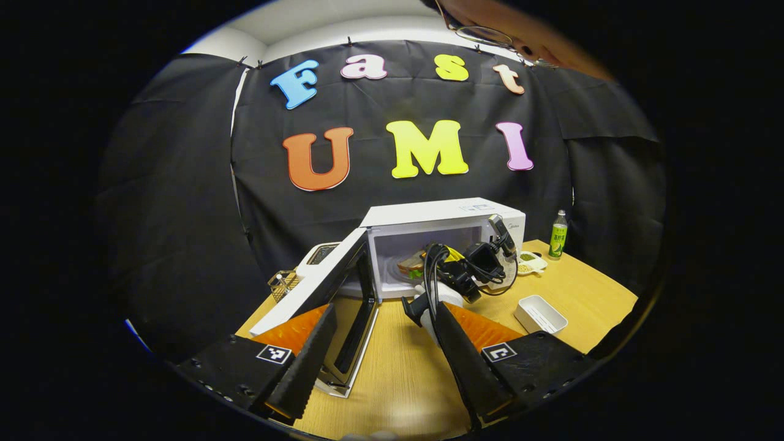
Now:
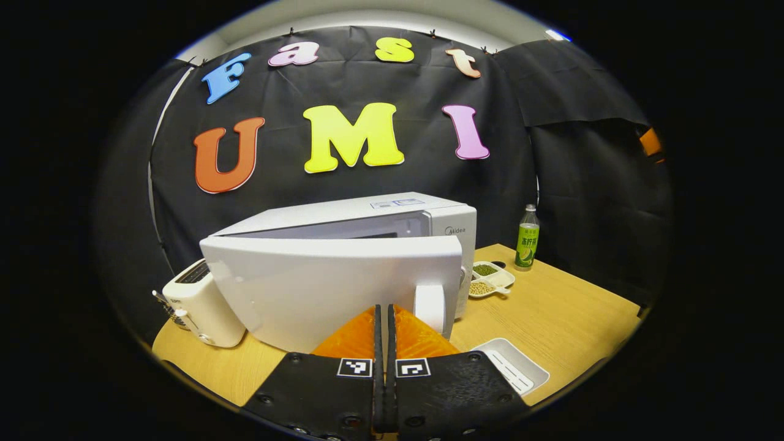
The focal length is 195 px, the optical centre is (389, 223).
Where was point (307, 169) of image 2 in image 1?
[394, 175]
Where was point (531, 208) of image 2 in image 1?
[562, 213]
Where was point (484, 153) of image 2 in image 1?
[529, 165]
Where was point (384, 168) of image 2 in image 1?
[453, 176]
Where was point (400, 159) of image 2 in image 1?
[466, 169]
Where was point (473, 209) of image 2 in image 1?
[523, 214]
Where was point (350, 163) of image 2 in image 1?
[428, 171]
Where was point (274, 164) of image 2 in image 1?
[365, 169]
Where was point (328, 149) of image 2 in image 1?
[410, 159]
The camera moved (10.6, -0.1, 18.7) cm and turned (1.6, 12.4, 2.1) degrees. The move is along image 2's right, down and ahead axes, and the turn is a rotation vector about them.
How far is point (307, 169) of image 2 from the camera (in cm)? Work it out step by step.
In image 1: (394, 175)
Lens distortion: too large to triangulate
Depth: about 56.1 cm
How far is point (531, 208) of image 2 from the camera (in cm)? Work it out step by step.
In image 1: (562, 213)
Lens distortion: too large to triangulate
Depth: about 39.0 cm
